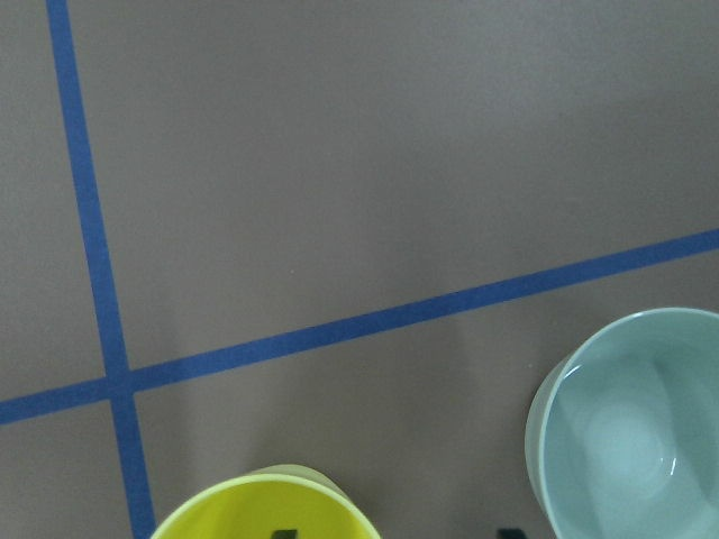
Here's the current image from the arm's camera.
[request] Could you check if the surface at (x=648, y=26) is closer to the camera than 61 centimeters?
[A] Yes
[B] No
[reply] A
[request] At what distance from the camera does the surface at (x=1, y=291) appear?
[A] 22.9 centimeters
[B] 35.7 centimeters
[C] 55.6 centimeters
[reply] A
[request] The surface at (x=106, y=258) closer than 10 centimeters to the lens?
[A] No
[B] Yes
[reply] A
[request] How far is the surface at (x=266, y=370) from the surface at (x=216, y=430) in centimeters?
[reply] 3.3 centimeters.
